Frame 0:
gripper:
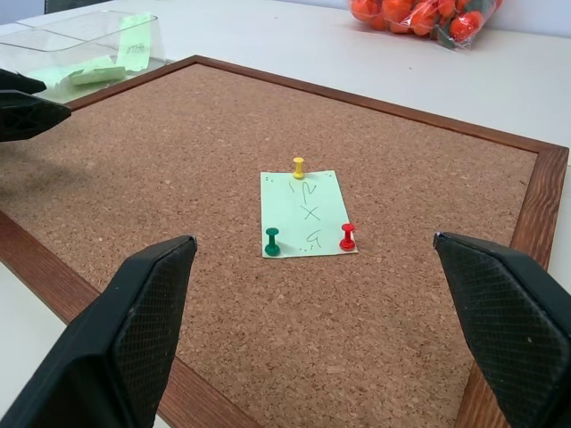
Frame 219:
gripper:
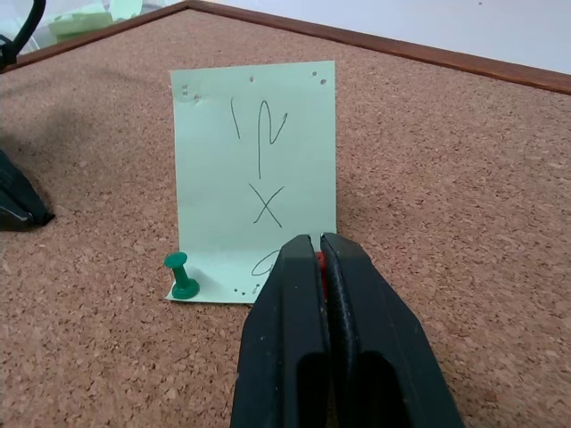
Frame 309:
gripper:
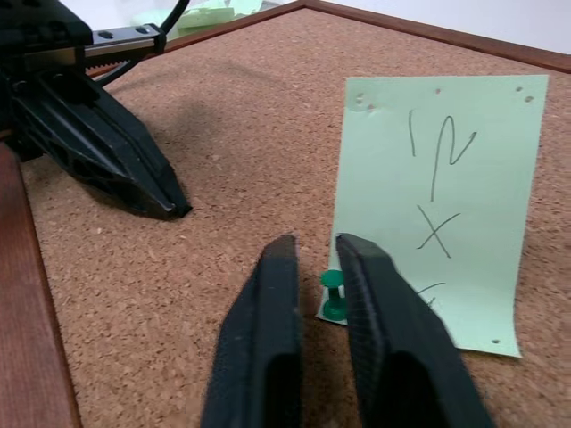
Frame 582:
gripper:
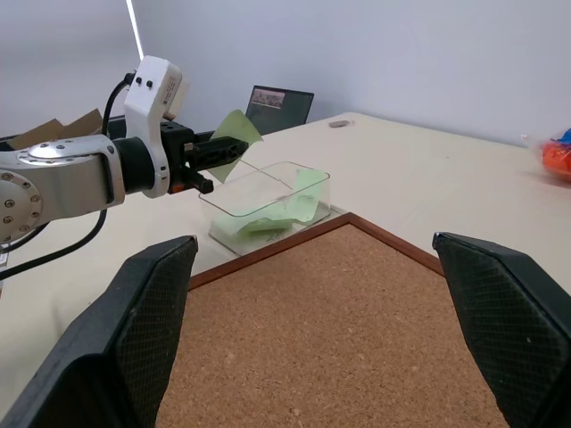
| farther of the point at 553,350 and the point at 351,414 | The point at 351,414. |
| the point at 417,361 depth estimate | 238 mm. |
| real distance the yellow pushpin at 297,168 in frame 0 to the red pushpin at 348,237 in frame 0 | 68 mm. |
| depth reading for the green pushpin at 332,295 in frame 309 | 100 mm. |
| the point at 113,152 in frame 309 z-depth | 124 mm. |
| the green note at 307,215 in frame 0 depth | 206 mm. |
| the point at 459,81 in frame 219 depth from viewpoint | 188 mm. |
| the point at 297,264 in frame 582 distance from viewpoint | 351 mm. |
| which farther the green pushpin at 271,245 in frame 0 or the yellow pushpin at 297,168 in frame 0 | The yellow pushpin. |
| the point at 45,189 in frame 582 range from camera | 240 mm. |
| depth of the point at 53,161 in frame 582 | 243 mm. |
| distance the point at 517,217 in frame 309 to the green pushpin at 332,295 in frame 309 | 54 mm. |
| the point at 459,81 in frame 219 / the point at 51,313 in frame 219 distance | 212 mm. |
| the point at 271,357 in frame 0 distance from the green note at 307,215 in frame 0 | 89 mm. |
